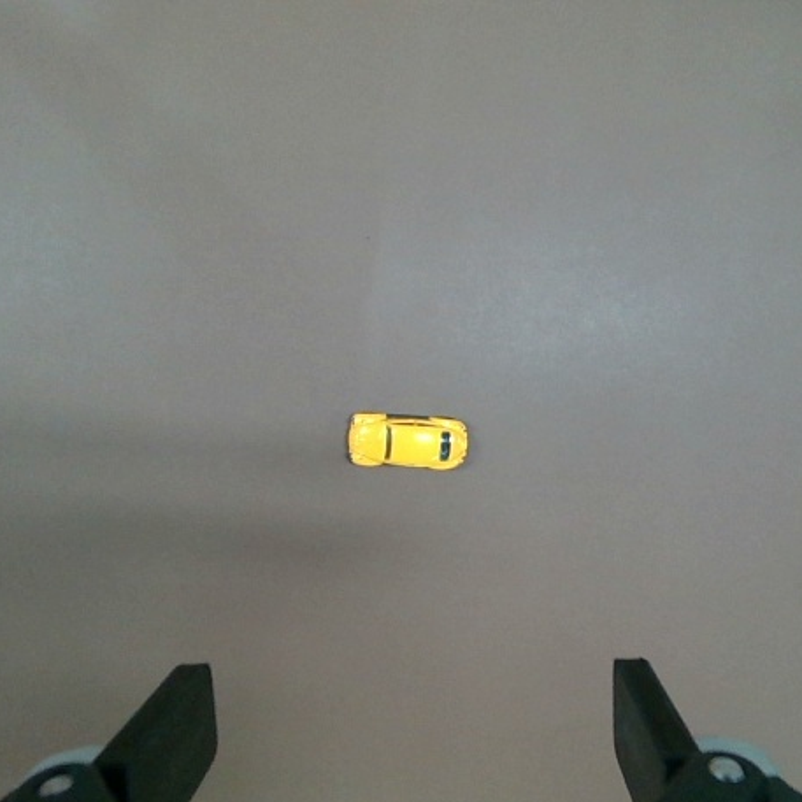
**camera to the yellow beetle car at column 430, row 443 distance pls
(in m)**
0.584 meters

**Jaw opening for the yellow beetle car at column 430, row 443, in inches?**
1.7 inches

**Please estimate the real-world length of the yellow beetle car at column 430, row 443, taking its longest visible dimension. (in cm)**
10.3 centimeters

